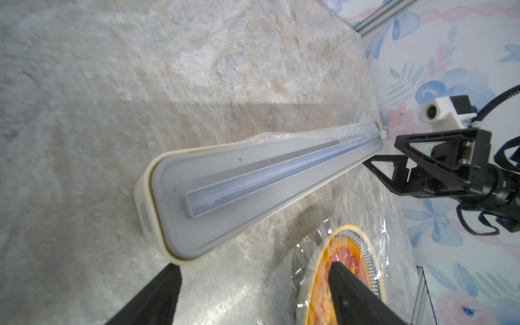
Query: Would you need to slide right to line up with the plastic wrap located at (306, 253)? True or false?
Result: True
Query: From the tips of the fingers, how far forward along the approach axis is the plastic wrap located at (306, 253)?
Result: 9.7 centimetres
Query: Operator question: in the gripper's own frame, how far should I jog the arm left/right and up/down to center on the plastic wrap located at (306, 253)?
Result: Right: 6.4 centimetres and down: 11.1 centimetres
